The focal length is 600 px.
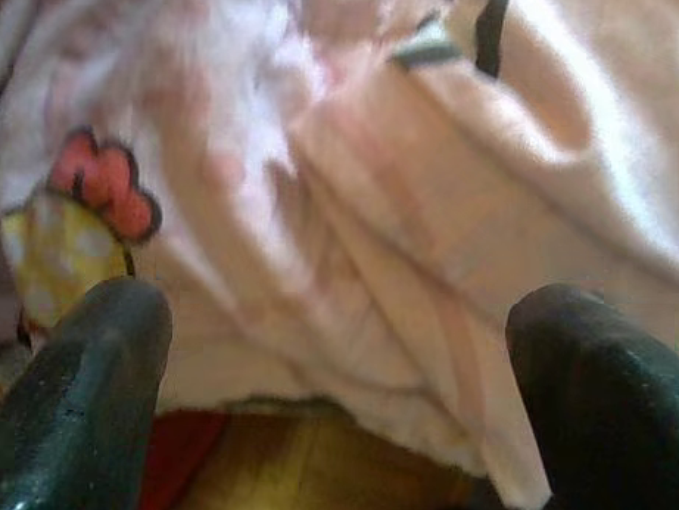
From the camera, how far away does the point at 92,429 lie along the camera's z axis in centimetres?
6.2

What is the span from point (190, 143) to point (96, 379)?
0.161 m

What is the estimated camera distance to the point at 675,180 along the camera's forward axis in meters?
0.185

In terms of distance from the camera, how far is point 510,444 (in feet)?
0.790

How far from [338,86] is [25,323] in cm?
17.4

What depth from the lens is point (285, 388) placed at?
0.904 feet

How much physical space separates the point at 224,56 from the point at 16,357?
6.81 inches

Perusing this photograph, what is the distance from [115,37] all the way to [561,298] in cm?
20.7

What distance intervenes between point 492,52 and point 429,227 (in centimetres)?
6.1

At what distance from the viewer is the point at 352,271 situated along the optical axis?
23.3 centimetres

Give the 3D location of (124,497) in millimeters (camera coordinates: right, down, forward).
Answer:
(-28, 32, 73)

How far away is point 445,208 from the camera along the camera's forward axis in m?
0.207

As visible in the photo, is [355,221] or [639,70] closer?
[639,70]

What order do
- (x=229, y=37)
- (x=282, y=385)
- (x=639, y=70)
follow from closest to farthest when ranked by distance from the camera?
1. (x=639, y=70)
2. (x=229, y=37)
3. (x=282, y=385)

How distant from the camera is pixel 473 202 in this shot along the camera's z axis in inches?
7.94

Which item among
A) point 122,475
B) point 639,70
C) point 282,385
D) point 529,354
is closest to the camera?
point 122,475

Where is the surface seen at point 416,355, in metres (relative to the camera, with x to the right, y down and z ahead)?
(0.031, 0.042, 0.240)

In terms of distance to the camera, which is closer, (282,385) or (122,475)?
(122,475)

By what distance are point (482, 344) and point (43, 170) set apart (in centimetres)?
19.1

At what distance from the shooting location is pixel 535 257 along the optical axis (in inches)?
7.99

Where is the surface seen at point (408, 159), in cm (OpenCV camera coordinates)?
(2.3, -3.2, 20.7)

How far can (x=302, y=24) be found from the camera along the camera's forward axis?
243mm

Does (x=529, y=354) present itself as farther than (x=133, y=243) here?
No
